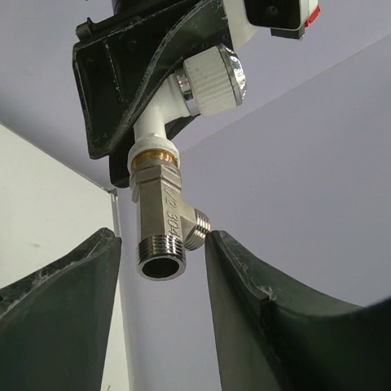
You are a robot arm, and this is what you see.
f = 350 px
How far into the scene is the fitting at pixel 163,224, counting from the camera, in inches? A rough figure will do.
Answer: roughly 6 in
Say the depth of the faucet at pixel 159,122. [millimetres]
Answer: roughly 202 mm
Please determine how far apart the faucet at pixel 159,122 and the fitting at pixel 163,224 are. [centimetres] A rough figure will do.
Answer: roughly 8 cm
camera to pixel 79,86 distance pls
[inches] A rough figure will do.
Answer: roughly 8 in
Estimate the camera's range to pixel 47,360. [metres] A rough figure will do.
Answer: roughly 0.06 m
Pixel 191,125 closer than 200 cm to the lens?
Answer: yes
